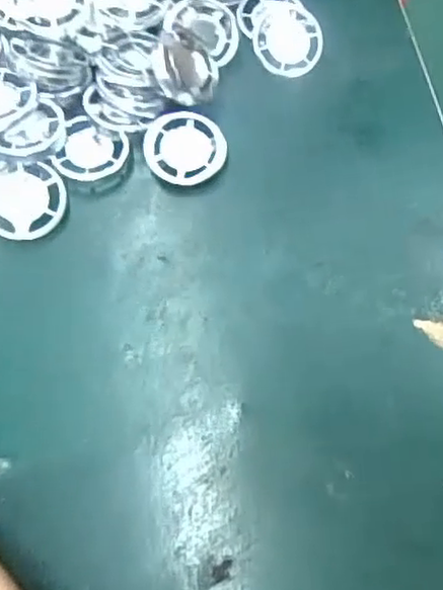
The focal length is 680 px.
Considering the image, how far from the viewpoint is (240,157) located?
1.166ft

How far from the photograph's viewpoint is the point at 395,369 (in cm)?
32.3

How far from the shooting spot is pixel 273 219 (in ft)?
1.140

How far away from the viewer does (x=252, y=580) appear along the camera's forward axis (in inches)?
11.86

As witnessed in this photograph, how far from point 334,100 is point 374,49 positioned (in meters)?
0.043

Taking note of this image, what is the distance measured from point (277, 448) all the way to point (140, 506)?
0.208 feet

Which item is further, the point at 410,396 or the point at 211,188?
the point at 211,188

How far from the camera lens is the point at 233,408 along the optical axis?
1.052ft

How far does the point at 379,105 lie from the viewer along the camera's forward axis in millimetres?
367

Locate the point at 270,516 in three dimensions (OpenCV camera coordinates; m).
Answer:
(0.022, 0.094, 0.307)

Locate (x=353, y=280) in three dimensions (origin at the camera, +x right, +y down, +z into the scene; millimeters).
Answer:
(65, -8, 334)

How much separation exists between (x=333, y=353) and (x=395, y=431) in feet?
0.149

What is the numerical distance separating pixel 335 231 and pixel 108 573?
18.4 cm

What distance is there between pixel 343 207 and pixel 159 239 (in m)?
0.095

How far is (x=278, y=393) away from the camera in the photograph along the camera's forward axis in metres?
0.323

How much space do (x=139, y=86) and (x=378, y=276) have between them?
154 millimetres

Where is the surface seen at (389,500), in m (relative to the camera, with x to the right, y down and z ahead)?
(0.074, 0.089, 0.305)

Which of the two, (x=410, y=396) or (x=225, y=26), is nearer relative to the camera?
(x=410, y=396)

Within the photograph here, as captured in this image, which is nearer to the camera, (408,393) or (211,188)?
(408,393)

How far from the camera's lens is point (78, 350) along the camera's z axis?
33.2 centimetres

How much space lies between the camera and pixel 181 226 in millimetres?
347
